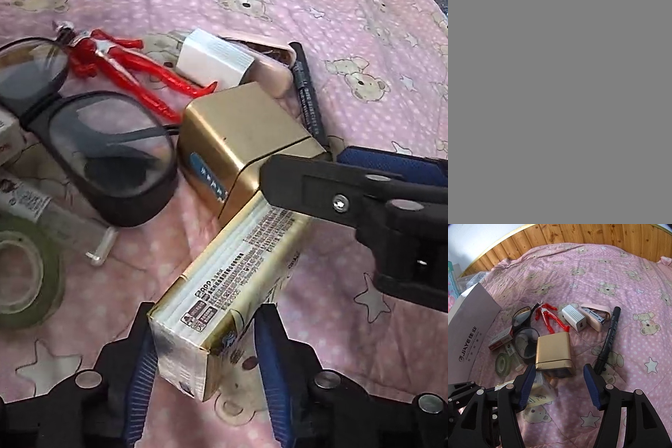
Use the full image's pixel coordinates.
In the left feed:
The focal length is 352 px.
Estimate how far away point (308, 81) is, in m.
0.232
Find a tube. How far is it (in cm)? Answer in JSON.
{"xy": [34, 206], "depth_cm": 14.5}
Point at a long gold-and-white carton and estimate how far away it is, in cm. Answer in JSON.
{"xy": [235, 286], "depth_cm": 10.7}
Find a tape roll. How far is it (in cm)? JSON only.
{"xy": [12, 271], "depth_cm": 13.6}
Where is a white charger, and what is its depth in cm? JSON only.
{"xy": [212, 59], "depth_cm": 19.6}
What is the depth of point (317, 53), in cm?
27.6
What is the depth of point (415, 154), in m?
0.255
